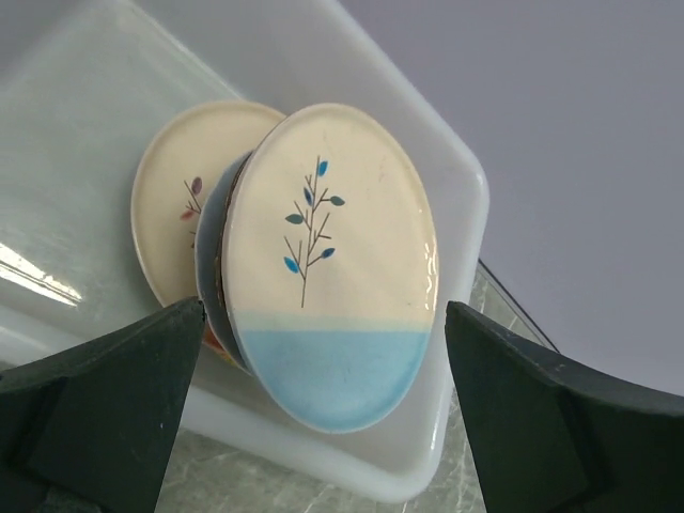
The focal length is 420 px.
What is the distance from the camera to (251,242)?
0.217 metres

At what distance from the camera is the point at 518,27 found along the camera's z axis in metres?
0.337

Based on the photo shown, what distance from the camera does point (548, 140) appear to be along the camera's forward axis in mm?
410

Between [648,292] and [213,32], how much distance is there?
0.575 metres

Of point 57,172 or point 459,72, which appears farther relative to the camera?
point 459,72

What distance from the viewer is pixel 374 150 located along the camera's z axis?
29.3 centimetres

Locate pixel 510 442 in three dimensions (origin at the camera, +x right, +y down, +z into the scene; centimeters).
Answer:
(3.8, 4.1, 9.2)

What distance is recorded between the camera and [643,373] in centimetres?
67.4

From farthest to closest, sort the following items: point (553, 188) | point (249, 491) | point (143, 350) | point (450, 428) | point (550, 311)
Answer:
1. point (550, 311)
2. point (450, 428)
3. point (553, 188)
4. point (249, 491)
5. point (143, 350)

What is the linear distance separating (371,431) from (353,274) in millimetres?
139

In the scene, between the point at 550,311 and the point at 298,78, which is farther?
the point at 550,311

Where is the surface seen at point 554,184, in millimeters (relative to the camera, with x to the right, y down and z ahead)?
(232, -81, 451)

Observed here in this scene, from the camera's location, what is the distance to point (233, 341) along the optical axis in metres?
0.245

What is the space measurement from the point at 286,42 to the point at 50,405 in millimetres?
342

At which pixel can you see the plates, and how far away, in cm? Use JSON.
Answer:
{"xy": [331, 267], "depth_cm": 26.2}

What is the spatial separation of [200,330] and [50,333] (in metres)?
0.087

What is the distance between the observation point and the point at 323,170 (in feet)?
0.844

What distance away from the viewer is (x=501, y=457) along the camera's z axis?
0.097 metres
